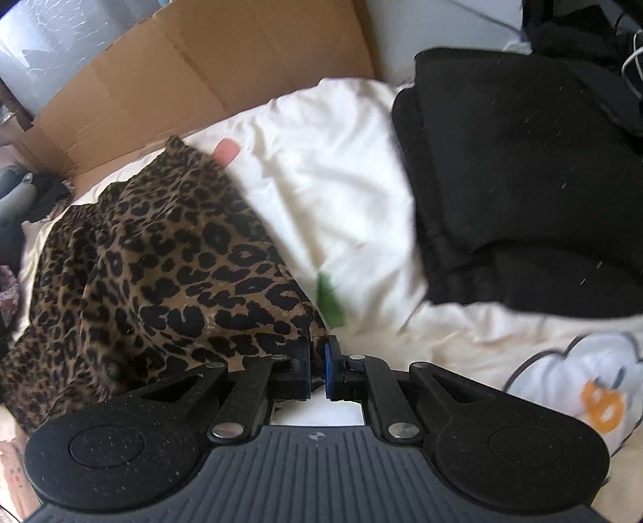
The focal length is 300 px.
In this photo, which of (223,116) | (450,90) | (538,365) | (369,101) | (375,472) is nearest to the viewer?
(375,472)

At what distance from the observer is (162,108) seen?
37.1 centimetres

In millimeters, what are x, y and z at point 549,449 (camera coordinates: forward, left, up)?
(39, -46, -35)

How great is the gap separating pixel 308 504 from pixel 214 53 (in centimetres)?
41.7

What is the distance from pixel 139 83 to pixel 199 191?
0.903 ft

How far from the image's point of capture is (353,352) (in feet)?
0.576

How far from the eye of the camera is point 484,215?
16.3cm

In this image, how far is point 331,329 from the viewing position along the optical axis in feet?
0.621

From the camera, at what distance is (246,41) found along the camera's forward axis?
10.42 inches

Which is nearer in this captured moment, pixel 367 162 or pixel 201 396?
pixel 201 396

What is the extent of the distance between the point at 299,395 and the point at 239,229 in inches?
6.77

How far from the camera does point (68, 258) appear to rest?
0.284 m

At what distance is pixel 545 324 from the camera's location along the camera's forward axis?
149mm

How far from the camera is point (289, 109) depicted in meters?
0.300

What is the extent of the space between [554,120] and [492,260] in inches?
5.64

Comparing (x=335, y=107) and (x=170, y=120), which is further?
(x=170, y=120)

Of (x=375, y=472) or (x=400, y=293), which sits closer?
(x=375, y=472)

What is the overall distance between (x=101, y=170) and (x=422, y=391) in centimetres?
72.7

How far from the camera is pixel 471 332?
0.547ft

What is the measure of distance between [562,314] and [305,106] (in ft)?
1.008

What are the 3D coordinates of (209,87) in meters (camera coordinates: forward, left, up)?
(0.337, 0.156, 0.260)

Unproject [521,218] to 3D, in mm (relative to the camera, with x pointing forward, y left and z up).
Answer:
(151, -123, 34)

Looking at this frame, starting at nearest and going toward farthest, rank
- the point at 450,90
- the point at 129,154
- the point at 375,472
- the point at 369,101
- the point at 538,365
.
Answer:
the point at 375,472 → the point at 538,365 → the point at 450,90 → the point at 369,101 → the point at 129,154
